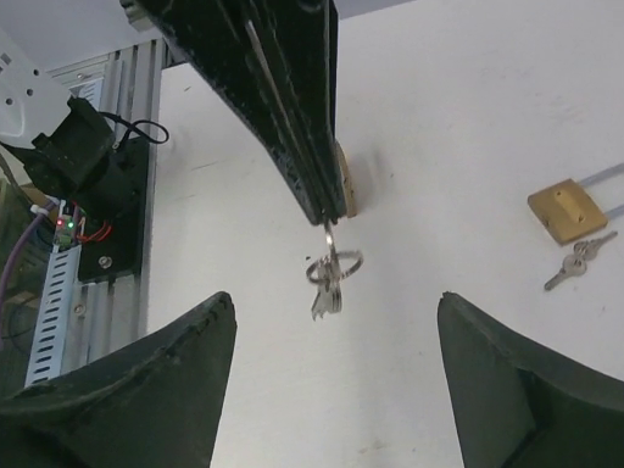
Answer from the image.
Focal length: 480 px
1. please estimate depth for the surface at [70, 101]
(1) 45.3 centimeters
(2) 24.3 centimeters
1
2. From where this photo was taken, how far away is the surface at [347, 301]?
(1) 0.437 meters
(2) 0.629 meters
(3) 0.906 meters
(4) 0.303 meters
1
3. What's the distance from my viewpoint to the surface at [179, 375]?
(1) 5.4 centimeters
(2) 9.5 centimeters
2
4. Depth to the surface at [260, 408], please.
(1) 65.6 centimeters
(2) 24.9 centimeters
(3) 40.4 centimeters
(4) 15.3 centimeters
3
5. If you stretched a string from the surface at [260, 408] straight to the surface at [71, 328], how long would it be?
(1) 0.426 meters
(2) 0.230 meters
2
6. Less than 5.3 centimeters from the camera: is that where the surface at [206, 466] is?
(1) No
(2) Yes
1
